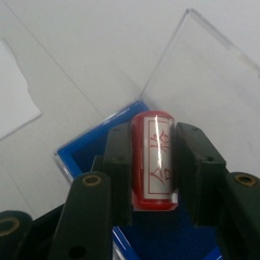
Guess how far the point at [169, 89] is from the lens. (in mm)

I'd estimate 229 mm.

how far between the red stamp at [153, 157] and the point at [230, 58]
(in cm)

Close to 20.3 cm.

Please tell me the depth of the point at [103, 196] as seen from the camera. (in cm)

Approximately 6.4 cm.

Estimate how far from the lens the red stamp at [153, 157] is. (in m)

I'd say 0.091 m.

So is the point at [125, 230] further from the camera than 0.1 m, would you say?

Yes

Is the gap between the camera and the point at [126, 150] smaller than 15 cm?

Yes

